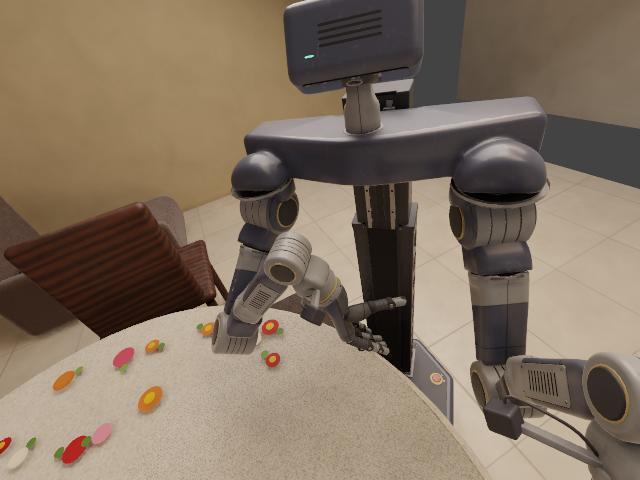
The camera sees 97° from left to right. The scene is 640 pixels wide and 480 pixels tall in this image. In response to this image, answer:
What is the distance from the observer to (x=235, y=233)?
274.7 cm

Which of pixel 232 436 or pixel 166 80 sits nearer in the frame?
pixel 232 436

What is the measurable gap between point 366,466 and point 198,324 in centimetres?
65.3

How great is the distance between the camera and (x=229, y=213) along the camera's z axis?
121.19 inches

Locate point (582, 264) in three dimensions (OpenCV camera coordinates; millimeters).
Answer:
(1622, 151, 1742)

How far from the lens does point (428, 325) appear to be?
5.316ft

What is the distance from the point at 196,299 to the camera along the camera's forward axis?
134.2 cm

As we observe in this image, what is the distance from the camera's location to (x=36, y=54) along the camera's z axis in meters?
2.207

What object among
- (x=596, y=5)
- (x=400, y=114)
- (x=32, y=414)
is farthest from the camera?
(x=596, y=5)

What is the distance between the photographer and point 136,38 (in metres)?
2.399

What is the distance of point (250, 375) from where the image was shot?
0.788m

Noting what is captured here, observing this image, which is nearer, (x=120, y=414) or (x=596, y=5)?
(x=120, y=414)

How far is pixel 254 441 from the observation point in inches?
25.97

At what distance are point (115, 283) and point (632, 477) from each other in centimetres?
140.6

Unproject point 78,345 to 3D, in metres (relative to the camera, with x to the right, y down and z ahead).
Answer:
(-1.718, 0.750, 2.005)

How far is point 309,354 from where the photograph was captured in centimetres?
80.3

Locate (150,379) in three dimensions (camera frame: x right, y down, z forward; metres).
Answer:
(-0.503, 0.414, 0.837)

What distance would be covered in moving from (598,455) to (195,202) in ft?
11.681

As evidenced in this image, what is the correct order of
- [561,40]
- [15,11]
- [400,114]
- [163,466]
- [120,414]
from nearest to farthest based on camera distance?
[400,114]
[163,466]
[120,414]
[15,11]
[561,40]

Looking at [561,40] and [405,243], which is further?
[561,40]

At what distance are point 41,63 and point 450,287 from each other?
138.52 inches

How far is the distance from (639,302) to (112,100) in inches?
158.84

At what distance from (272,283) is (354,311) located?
0.149m
